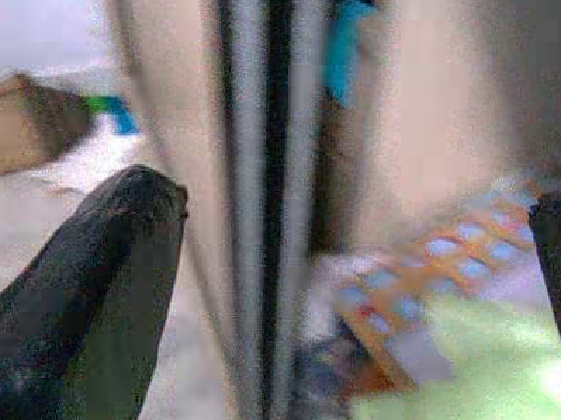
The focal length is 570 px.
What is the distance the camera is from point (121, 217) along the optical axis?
3.05 inches

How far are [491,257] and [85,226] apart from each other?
0.531 m

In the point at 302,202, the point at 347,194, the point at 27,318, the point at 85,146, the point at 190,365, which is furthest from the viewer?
the point at 85,146

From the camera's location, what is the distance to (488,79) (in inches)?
19.79

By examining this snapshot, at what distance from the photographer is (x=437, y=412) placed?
32.5 centimetres

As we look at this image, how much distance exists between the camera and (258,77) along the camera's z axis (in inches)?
13.74

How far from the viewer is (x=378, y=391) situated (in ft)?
1.717

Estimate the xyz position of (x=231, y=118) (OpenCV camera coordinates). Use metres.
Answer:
(-0.032, -0.061, 0.379)

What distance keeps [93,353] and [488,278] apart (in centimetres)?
51.5

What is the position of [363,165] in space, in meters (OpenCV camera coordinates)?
(0.077, -0.042, 0.526)

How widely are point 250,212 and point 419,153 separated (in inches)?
7.59

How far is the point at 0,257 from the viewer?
0.994 meters

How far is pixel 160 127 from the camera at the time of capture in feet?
3.255

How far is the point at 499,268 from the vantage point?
537 mm

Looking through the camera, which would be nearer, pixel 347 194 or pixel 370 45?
pixel 370 45

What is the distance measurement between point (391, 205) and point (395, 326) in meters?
0.122

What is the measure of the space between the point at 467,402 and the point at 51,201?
93.8cm

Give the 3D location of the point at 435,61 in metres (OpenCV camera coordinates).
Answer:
(0.128, -0.123, 0.461)

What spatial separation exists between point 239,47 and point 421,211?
0.340 m

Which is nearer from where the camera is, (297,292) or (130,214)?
(130,214)

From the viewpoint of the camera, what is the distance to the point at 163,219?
0.293ft

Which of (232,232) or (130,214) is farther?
(232,232)

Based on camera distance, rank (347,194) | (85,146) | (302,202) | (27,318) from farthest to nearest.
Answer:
(85,146)
(347,194)
(302,202)
(27,318)
